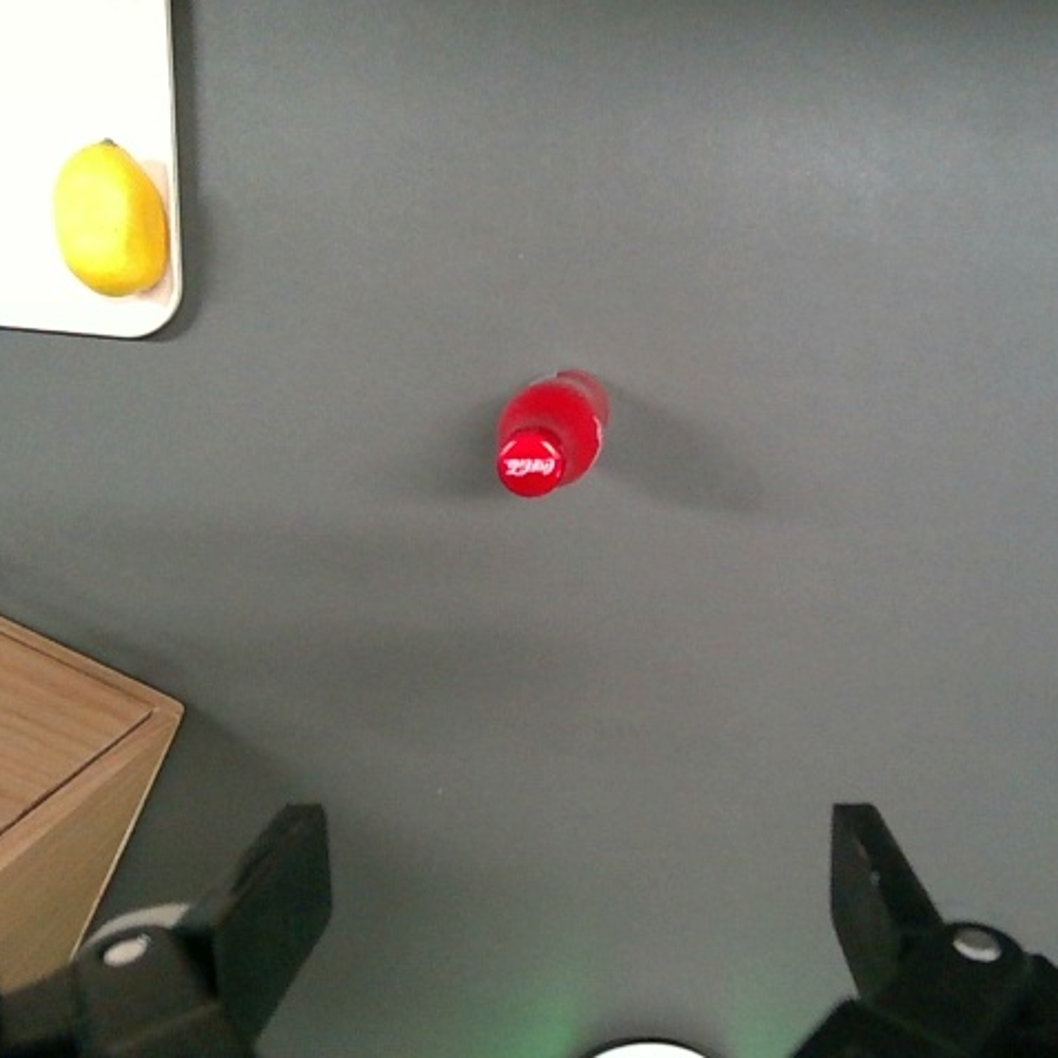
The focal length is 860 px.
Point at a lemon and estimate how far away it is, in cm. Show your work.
Position in the image: (109, 214)
Edge pixels: (103, 140), (117, 295)
Size in the image = sqrt((117 - 103)**2 + (295 - 140)**2) = 156 px
Actual size ~ 8.3 cm
Distance = focal length * actual size / size in the image = 860 * 8.3 / 156 = 45.8 cm
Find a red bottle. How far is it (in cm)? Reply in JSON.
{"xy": [542, 438], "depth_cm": 36.3}
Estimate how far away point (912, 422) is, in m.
0.540
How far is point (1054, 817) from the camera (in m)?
0.617
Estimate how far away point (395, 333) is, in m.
0.527
